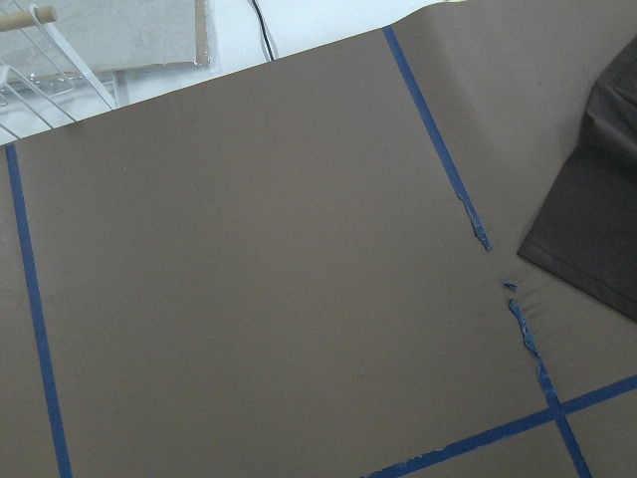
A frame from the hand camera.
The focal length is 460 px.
The camera's distance to the point at column 216, row 65 comes out to 59.5 centimetres.
The camera's distance to the point at column 576, row 92 comes out to 45.9 centimetres.
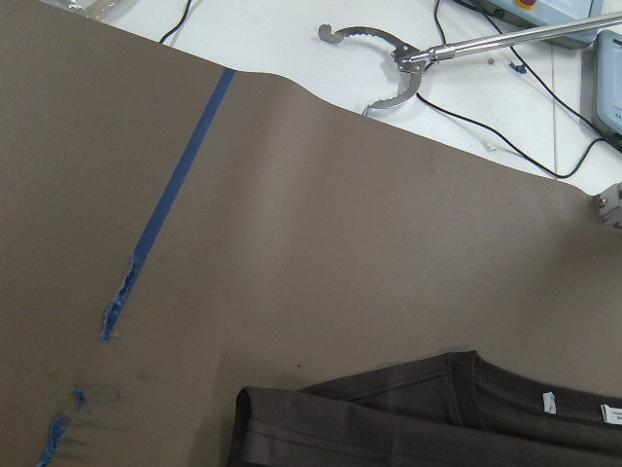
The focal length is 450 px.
The camera's distance to the point at column 382, row 185 comes out to 39.0 centimetres.
The camera's distance to the point at column 344, row 188 comes out to 38.0 centimetres.
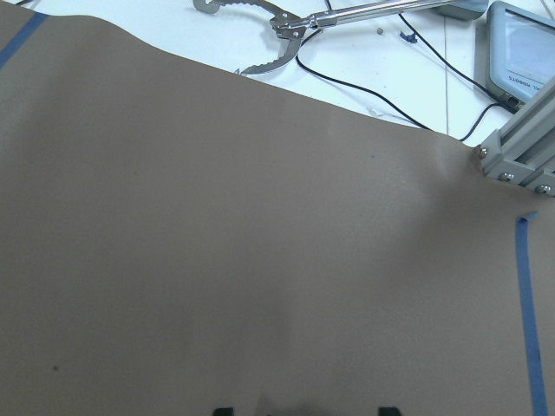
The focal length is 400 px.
The camera's distance to the point at column 49, row 107 comes out to 27.5 centimetres.
The camera's distance to the point at column 151, row 399 comes out to 20.2 centimetres.
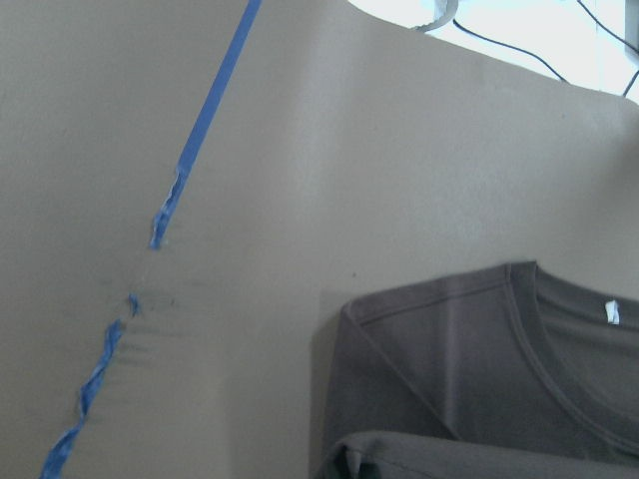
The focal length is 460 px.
The camera's distance to the point at column 488, row 40 comes out to 58.0 centimetres.
The camera's distance to the point at column 287, row 265 comes out to 30.0 centimetres.
